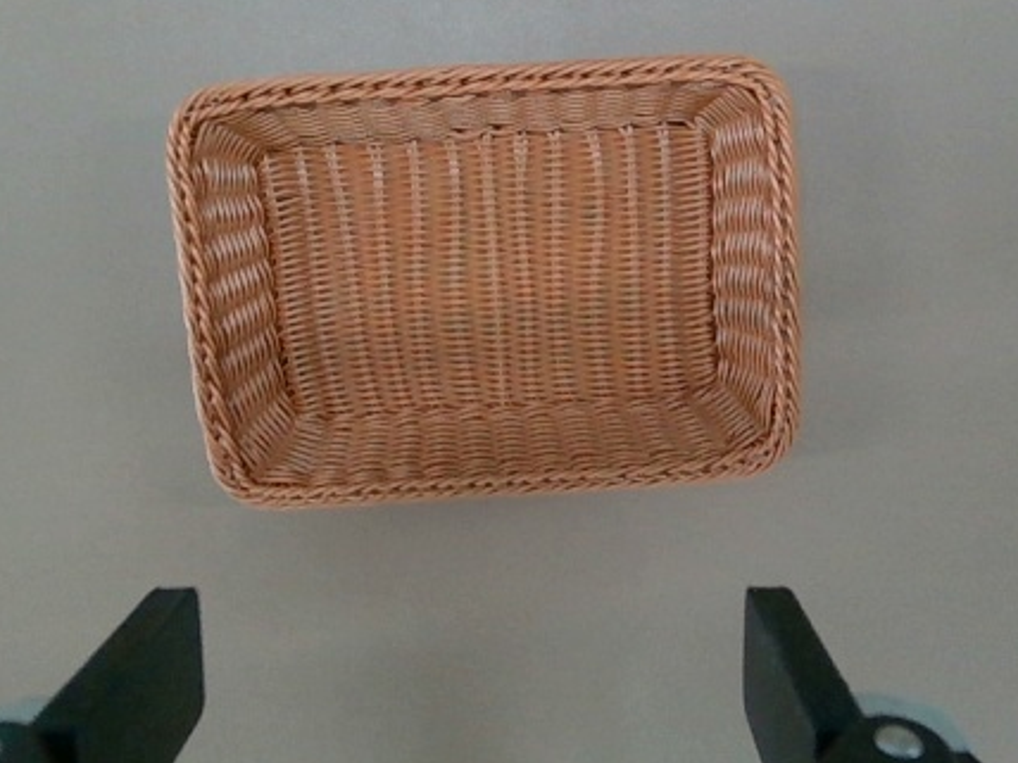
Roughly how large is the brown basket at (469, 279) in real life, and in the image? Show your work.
Physical span ~ 33.7 cm
Edge pixels: (184, 298), (794, 261)
Span in pixels = sqrt((794 - 184)**2 + (298 - 261)**2) = 611 px
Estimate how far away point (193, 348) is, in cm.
51.2
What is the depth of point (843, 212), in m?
0.57
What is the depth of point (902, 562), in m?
0.61
